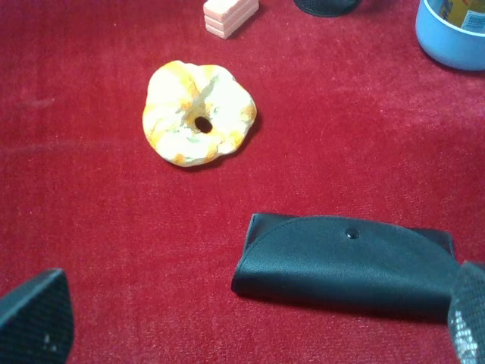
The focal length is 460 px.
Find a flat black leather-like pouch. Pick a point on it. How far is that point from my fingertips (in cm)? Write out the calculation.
Where the fingertips would meet: pixel (259, 297), depth ~ 12.4 cm
Flat black leather-like pouch: pixel (345, 262), depth ~ 33.4 cm
Ahead = object depth - fingertip depth = 33.4 - 12.4 = 21.0 cm
Right of the fingertips ~ 6.8 cm
Down from the fingertips ~ 2.6 cm
Total distance = sqrt(ahead**2 + right**2 + down**2) = sqrt(21.0**2 + 6.8**2 + 2.6**2) = 22.2 cm
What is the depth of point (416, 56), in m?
0.484
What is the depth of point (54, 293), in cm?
11.2
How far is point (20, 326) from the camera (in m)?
0.098
